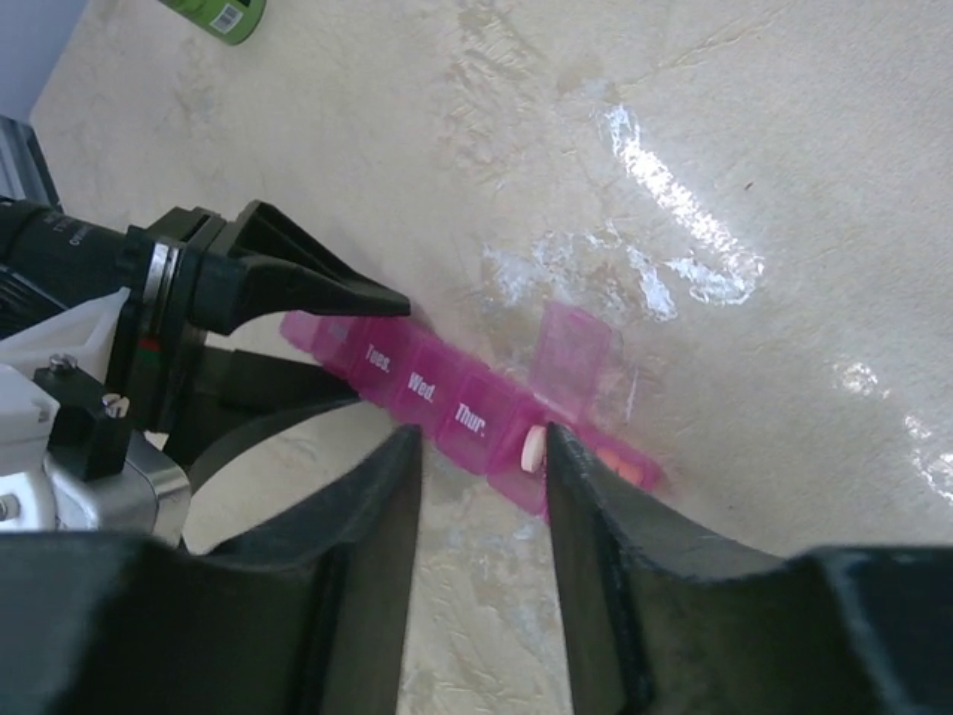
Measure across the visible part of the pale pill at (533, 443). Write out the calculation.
Physical span ≈ 1.8 cm
Edge pixels: (531, 473), (535, 427)
Span in pixels = √((535 - 531)² + (473 - 427)²) = 46 px
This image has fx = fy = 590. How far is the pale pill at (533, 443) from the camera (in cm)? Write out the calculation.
Depth = focal length × physical span / span in pixels = 590 × 1.8 / 46 = 23.1 cm
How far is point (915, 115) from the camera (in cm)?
18.6
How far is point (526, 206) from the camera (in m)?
0.258
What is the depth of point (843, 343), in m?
0.191
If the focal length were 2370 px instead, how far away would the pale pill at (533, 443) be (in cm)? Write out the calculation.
Depth = focal length × physical span / span in pixels = 2370 × 1.8 / 46 = 92.7 cm
